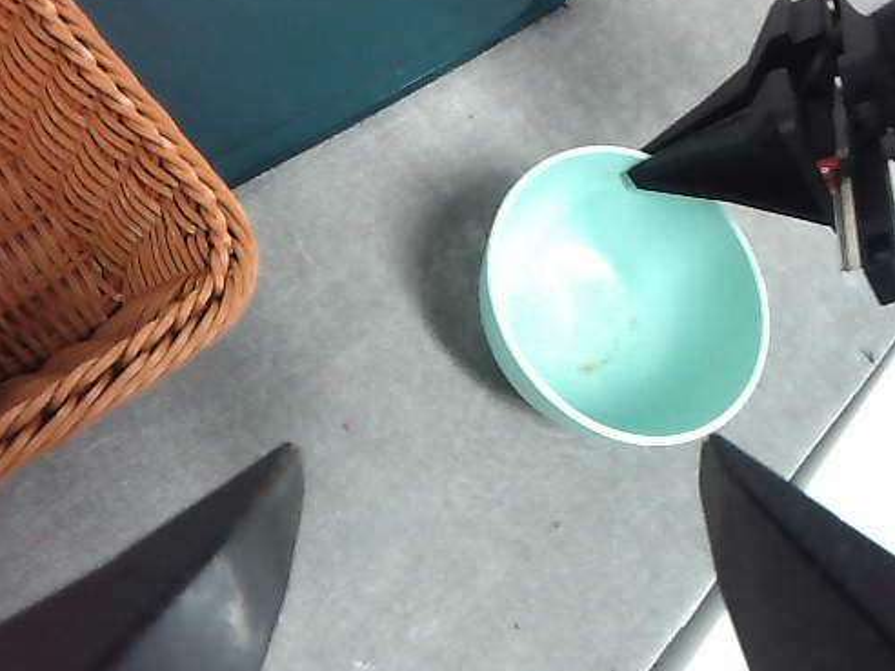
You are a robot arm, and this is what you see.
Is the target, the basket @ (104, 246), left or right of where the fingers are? The basket? left.
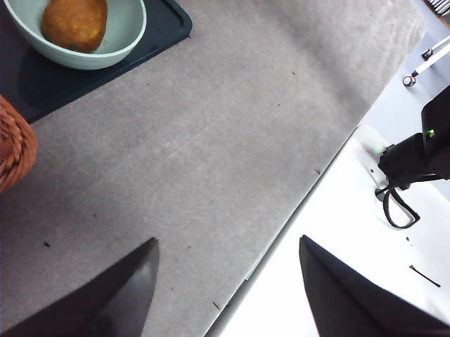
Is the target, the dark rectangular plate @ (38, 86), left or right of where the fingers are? The dark rectangular plate? left.
